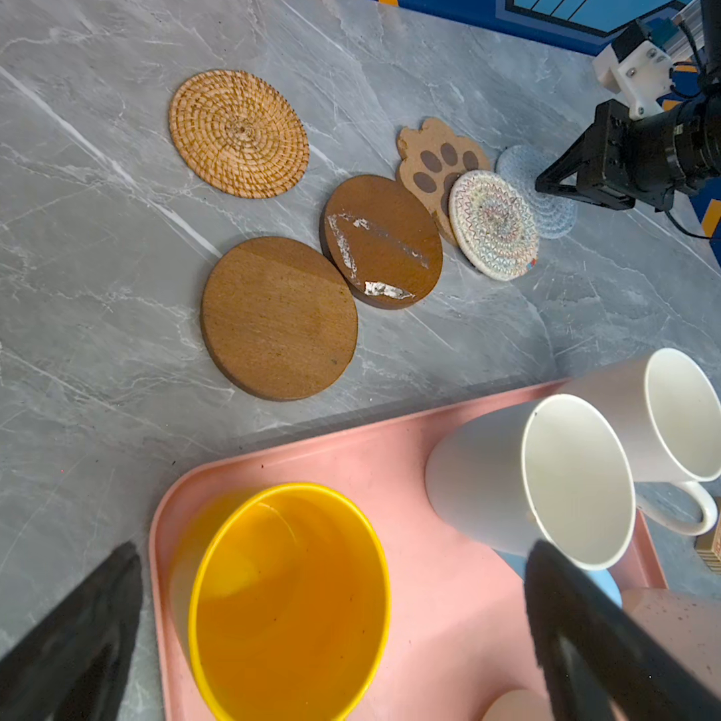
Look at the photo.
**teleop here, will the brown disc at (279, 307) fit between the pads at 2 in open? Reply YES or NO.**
NO.

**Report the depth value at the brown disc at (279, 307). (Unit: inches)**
12.0 in.

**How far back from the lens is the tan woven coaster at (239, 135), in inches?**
13.5 in.

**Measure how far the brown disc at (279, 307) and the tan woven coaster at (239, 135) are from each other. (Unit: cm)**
13.4 cm.

